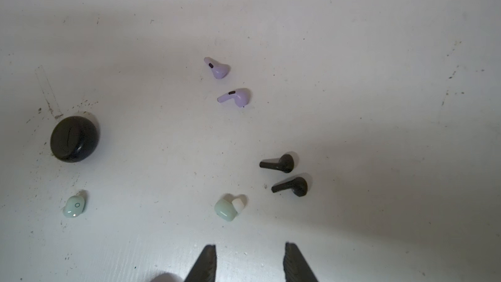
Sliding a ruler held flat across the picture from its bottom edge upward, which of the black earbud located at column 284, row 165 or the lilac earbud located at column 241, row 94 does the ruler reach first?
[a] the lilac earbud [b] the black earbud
b
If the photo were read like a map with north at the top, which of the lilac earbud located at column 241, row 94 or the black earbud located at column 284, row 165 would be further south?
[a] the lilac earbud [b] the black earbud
b
